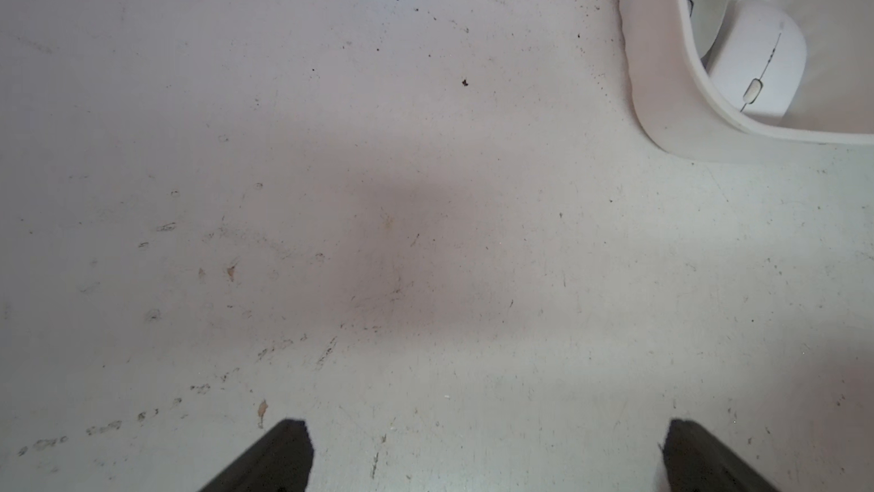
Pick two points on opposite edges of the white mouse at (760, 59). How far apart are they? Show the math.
Real size: about 6.0 cm
Endpoints: (716, 41), (801, 77)
Apparent size = sqrt((801 - 716)^2 + (77 - 41)^2) = 92 px
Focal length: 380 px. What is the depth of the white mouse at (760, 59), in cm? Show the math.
Depth = focal length * real size / apparent size = 380 * 6.0 / 92 = 24.8 cm
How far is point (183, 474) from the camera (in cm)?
16.3
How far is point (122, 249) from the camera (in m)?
0.175
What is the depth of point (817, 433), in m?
0.238
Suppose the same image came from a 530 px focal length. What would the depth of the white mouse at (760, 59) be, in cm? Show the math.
Depth = focal length * real size / apparent size = 530 * 6.0 / 92 = 34.6 cm
